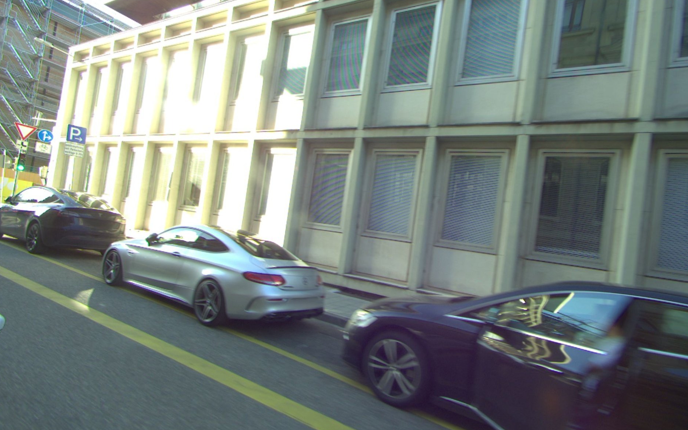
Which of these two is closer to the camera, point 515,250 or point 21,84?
point 515,250

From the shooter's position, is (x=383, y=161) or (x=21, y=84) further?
(x=21, y=84)

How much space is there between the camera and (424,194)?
8.43m

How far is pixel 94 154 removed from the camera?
19536 mm

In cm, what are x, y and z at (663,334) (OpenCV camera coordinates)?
(236, 85, 264)

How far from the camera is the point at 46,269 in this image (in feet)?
24.3

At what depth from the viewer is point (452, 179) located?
8526mm

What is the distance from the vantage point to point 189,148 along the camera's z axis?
1366 centimetres

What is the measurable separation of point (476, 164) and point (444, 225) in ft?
4.97

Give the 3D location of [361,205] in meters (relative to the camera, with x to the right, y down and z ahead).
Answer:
(0.47, -0.23, 9.64)

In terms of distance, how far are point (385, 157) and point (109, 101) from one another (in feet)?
47.1

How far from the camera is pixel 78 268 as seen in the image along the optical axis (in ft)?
26.3

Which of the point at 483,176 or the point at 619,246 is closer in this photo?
the point at 619,246

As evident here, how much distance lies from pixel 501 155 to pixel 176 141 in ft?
36.7

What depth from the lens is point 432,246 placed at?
856 centimetres

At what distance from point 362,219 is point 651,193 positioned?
5.95 metres

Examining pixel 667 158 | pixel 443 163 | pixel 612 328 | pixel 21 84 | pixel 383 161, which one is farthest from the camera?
pixel 21 84

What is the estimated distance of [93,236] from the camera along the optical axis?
8915mm

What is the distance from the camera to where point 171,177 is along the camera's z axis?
13472 millimetres

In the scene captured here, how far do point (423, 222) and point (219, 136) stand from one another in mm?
7745

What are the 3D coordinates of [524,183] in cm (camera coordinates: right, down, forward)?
(367, -60, 739)

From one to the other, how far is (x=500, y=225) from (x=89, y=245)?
9673 mm

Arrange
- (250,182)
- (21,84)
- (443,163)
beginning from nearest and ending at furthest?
(443,163) → (250,182) → (21,84)
